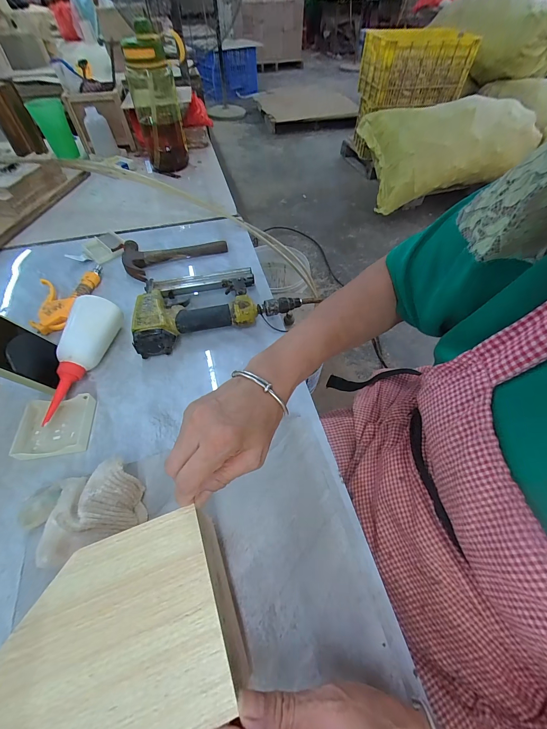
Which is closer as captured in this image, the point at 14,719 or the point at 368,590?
the point at 14,719

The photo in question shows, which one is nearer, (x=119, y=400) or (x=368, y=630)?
(x=368, y=630)

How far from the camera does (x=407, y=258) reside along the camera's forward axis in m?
0.279

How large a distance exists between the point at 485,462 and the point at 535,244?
0.144 meters

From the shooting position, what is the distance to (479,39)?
175.9 centimetres

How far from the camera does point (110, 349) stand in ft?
1.437

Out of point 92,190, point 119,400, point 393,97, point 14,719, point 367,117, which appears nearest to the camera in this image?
point 14,719

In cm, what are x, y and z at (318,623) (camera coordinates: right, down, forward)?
(3.8, 22.0, 25.1)

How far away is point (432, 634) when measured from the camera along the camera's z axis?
0.265 meters

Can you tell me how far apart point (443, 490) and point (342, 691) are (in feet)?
0.489

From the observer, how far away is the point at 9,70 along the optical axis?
50.90 inches

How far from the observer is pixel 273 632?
24.7cm

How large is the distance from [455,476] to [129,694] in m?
0.250

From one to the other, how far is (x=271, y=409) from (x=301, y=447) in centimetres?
12.4

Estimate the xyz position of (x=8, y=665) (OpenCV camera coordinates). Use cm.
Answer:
(-16.0, 18.2, 17.8)

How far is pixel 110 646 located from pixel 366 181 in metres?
2.752

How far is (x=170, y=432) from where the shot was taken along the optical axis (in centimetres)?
36.1

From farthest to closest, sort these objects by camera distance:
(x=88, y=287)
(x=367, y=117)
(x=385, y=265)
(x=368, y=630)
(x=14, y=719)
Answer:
(x=367, y=117), (x=88, y=287), (x=385, y=265), (x=368, y=630), (x=14, y=719)

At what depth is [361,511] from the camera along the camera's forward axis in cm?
32.8

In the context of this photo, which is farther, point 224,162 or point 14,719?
point 224,162

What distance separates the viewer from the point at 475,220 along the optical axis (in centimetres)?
22.7

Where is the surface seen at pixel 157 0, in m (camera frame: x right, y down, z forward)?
(-0.502, -1.574, 1.276)

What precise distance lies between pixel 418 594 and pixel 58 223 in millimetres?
872
